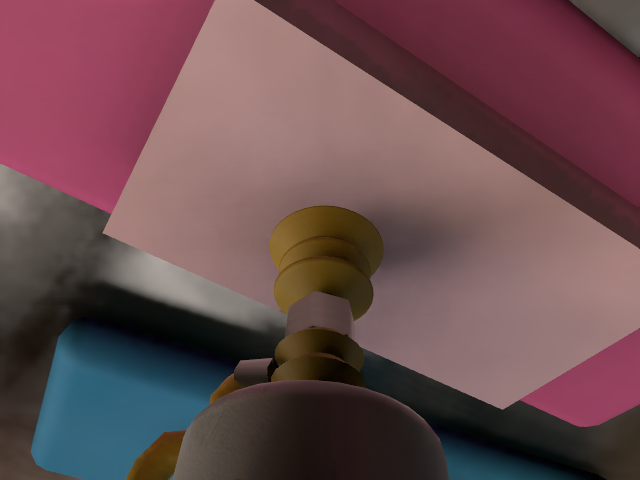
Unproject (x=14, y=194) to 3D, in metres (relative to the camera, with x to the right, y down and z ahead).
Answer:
(-0.097, -0.014, 0.172)

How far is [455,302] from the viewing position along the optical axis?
128 mm

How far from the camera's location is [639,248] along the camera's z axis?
4.50 inches

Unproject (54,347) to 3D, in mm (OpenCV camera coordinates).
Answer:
(-110, 45, 225)

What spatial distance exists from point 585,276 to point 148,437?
184mm

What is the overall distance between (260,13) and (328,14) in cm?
1.9

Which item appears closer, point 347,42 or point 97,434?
point 347,42

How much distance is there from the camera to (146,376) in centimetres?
20.0

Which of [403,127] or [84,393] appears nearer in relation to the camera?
[403,127]

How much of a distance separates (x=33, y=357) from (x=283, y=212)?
0.568 feet

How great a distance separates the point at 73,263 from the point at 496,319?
143 mm

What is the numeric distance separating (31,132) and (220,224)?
0.182 ft

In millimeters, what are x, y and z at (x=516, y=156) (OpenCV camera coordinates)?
(39, -17, 108)

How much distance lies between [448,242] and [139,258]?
0.379 feet

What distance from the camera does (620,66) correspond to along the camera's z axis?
0.117m

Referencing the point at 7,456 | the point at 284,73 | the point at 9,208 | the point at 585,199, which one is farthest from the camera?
the point at 7,456

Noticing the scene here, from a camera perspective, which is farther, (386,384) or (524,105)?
(386,384)

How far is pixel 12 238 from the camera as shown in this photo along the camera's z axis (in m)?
0.184

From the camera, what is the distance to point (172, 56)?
0.116 meters

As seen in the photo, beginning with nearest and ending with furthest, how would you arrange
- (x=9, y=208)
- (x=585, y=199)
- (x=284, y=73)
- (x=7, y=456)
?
(x=284, y=73) < (x=585, y=199) < (x=9, y=208) < (x=7, y=456)

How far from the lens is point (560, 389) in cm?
19.0

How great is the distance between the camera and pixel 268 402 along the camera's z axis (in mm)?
69

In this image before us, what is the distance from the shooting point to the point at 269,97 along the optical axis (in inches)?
3.75
